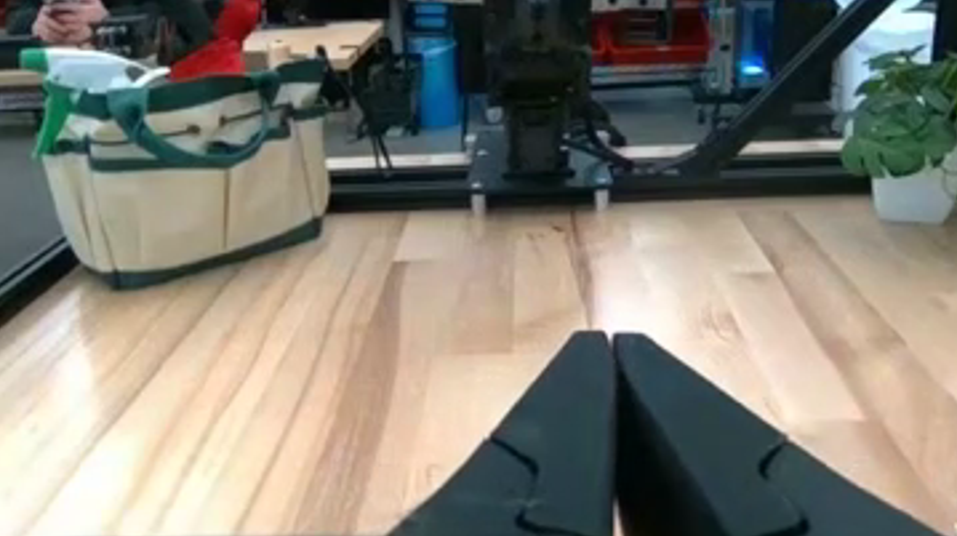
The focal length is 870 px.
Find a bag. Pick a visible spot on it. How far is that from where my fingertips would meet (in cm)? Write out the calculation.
Where the fingertips would meet: at (615, 379), depth: about 11.0 cm
Bag: at (187, 158), depth: about 59.2 cm
Forward = object depth - fingertip depth = 59.2 - 11.0 = 48.2 cm
Right of the fingertips: about -24.9 cm
Down from the fingertips: about -6.7 cm
Straight-line distance = sqrt(forward^2 + right^2 + down^2) = sqrt(48.2^2 + (-24.9)^2 + (-6.7)^2) = 54.7 cm
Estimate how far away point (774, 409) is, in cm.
44.7
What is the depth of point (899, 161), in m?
0.620
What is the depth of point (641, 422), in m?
0.083
